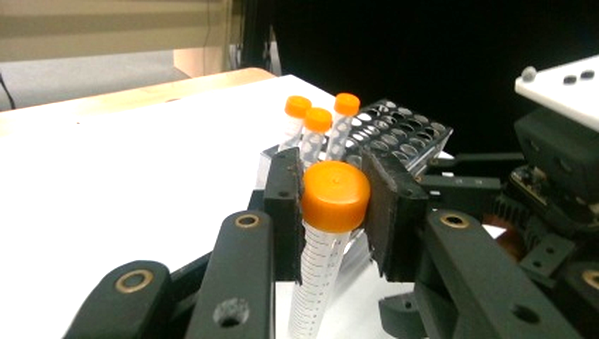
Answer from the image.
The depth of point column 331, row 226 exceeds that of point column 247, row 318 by 51 mm.
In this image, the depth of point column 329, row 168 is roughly 111 mm.
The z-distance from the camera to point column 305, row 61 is 1415 mm.
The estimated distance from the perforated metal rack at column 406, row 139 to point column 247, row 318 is 326 mm.
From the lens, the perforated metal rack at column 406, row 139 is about 342 mm away.
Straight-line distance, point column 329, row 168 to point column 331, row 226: 23 mm.
